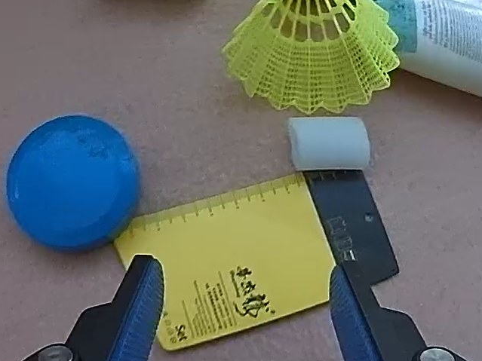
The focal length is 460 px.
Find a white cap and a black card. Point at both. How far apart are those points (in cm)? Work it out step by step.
White cap: at (329, 145), depth ≈ 17.0 cm
Black card: at (354, 227), depth ≈ 17.1 cm
Gap across the image ≈ 3.3 cm
Depth gap = 17.1 - 17.0 = 0.1 cm
Total distance = sqrt(gap across the image^2 + depth gap^2) = sqrt(3.3^2 + 0.1^2) = 3.3 cm
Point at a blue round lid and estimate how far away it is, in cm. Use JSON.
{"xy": [72, 182], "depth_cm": 15.4}
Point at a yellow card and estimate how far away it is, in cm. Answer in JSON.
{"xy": [235, 258], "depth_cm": 16.2}
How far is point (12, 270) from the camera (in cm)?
15.2
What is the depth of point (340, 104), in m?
0.18
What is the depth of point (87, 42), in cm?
19.1
